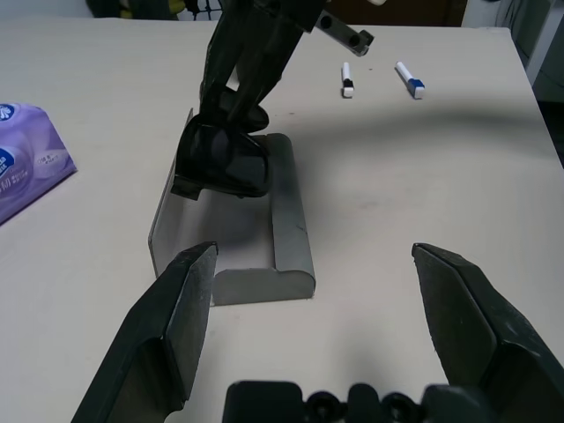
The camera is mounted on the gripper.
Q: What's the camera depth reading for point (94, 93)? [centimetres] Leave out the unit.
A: 46.3
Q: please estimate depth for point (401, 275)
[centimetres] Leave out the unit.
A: 20.5
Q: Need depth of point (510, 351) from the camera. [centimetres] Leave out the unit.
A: 7.1
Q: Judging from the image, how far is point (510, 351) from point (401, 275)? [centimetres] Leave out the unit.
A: 13.6
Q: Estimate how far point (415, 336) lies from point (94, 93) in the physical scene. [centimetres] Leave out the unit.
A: 48.8
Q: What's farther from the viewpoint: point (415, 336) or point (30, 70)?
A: point (30, 70)
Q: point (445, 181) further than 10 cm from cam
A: yes
